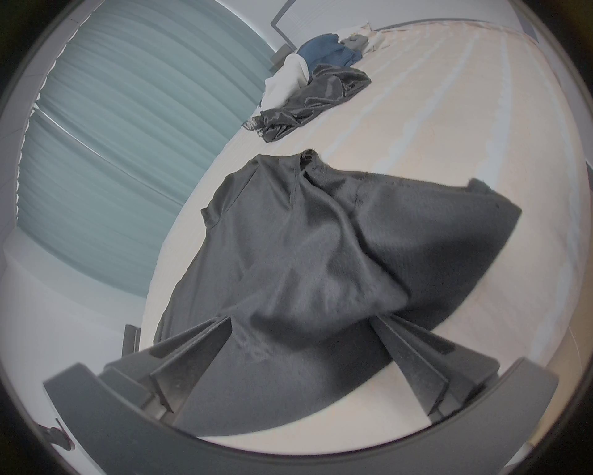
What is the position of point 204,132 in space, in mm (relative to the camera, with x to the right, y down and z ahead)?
(-813, -936, 1145)

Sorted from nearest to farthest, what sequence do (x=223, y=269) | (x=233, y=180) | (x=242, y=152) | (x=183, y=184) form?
(x=223, y=269) → (x=233, y=180) → (x=242, y=152) → (x=183, y=184)

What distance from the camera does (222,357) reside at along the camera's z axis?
13.0 centimetres

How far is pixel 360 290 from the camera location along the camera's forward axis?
0.085 m

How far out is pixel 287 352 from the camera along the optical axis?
0.095m

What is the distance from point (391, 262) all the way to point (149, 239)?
2.154 meters

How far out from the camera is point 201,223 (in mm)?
403

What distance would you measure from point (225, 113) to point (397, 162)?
1.620 m

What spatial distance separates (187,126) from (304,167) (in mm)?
1564

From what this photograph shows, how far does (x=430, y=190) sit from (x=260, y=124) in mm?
354

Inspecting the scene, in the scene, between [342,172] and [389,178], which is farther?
[342,172]

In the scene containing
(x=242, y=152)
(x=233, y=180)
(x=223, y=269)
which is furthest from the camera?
(x=242, y=152)

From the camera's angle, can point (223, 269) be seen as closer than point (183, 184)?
Yes

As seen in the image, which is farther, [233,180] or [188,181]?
[188,181]

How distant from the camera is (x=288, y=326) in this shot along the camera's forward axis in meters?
0.102

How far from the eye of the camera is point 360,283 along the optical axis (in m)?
0.086

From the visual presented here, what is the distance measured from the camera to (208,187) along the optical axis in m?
0.596

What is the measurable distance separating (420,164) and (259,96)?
1.700 m

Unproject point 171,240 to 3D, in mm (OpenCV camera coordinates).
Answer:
(-740, 16, 799)

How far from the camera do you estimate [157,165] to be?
1098 millimetres

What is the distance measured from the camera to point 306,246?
12.6cm

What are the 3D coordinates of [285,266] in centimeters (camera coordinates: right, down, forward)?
(-0.9, 2.4, 13.1)
